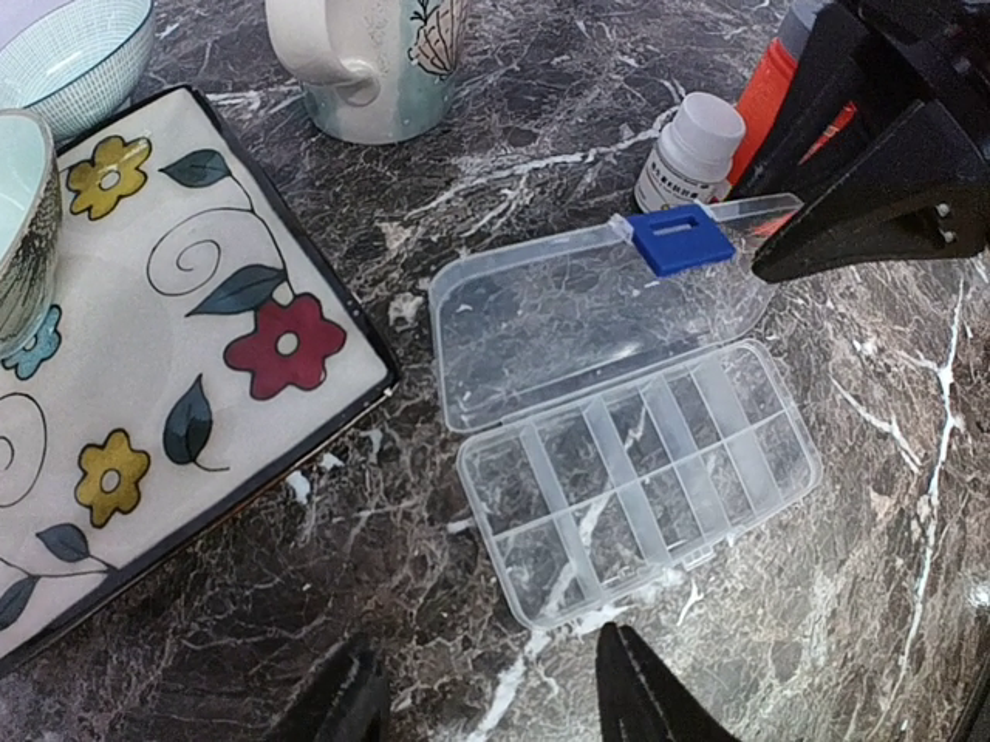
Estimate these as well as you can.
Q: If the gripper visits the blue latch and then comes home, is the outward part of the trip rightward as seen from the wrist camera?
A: yes
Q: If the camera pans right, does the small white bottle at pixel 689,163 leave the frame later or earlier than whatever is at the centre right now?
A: later
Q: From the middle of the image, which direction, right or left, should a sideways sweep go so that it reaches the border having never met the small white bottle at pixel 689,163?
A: left
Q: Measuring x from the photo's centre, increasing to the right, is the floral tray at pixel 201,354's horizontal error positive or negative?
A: negative
